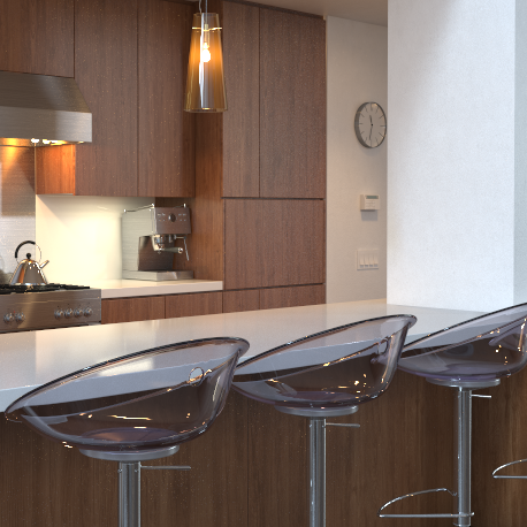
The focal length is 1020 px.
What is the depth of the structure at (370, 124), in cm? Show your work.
Edge pixels: (370, 101), (370, 148)
Physical size ≈ 30.8 cm
Size in the image = 148 - 101 = 47 px
Distance = focal length · physical size / size in the image = 1020 · 30.8 / 47 = 668.4 cm
